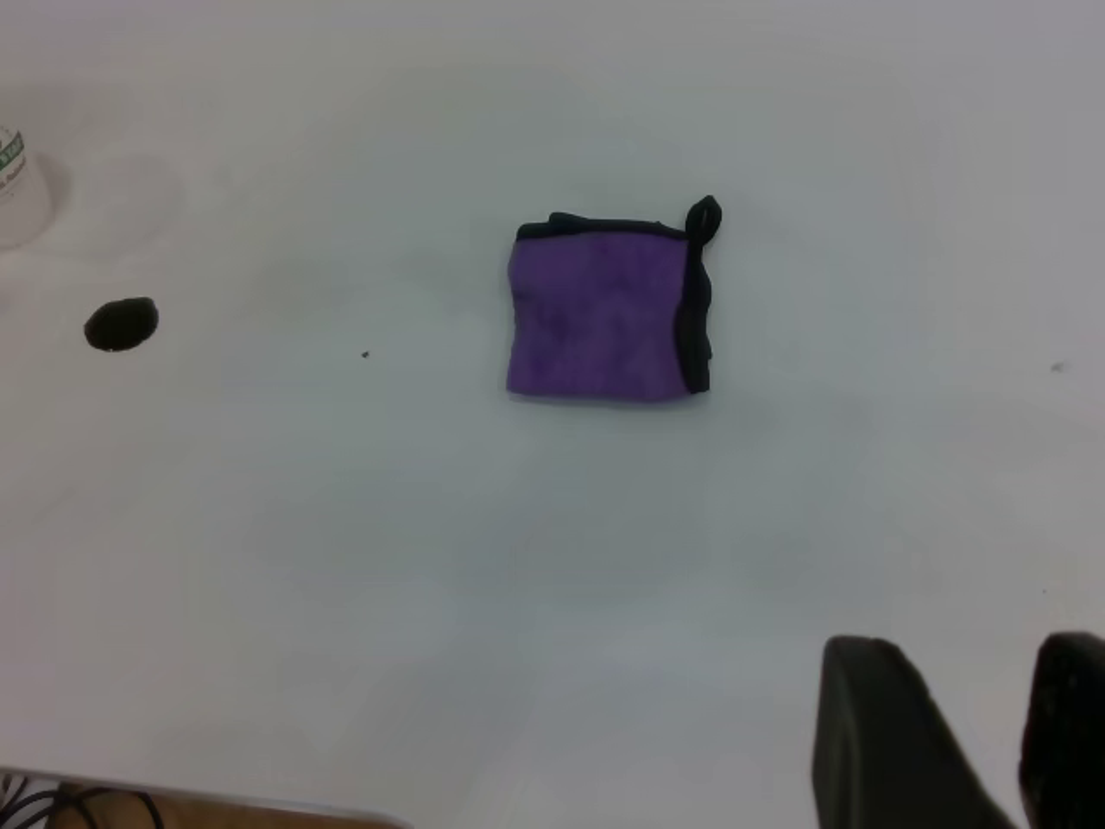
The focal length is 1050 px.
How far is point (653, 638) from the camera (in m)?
0.493
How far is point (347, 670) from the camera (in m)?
0.498
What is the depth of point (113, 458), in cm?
57.4
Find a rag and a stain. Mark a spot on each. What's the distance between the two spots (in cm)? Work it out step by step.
Rag: at (603, 313), depth ~ 58.2 cm
Stain: at (123, 323), depth ~ 62.3 cm
Gap across the image ~ 28.0 cm
Depth gap = 62.3 - 58.2 = 4.1 cm
Straight-line distance = sqrt(gap across the image**2 + depth gap**2) = sqrt(28.0**2 + 4.1**2) = 28.3 cm
